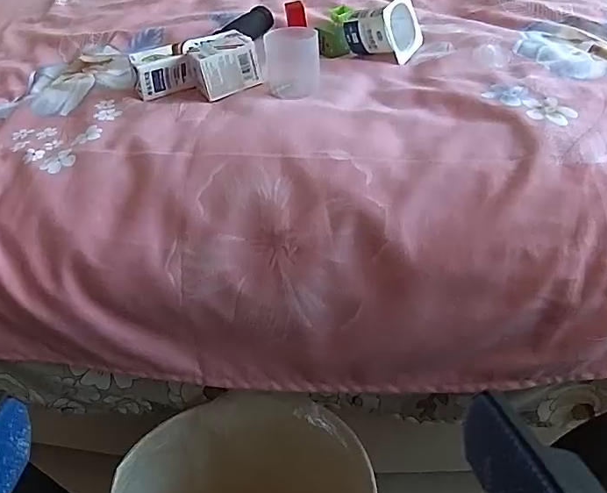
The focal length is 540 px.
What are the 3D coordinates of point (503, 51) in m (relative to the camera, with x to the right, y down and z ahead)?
(0.209, -0.199, 0.502)

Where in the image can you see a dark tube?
(245, 22)

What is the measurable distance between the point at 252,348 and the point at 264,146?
0.491 ft

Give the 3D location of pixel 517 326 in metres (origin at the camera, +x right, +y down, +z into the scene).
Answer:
(0.151, 0.055, 0.354)

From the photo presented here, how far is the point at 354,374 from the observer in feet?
1.291

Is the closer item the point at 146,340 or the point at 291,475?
the point at 146,340

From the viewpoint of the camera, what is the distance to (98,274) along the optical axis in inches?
14.69

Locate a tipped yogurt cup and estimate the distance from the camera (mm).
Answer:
[387, 29], 499 mm

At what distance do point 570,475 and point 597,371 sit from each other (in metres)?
0.357

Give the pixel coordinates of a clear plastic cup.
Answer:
[291, 61]

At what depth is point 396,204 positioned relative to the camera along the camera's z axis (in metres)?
0.356

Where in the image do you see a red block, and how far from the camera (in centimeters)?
(295, 13), 59.4 centimeters

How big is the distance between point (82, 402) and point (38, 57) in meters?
0.488

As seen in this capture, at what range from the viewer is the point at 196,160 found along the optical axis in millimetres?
390

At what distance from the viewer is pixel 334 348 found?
0.382 meters

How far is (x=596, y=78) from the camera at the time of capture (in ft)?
1.482

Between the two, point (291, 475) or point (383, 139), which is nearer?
point (383, 139)

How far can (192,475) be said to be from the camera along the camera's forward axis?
576mm

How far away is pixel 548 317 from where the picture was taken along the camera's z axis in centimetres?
34.8

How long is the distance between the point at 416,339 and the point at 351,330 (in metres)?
0.046
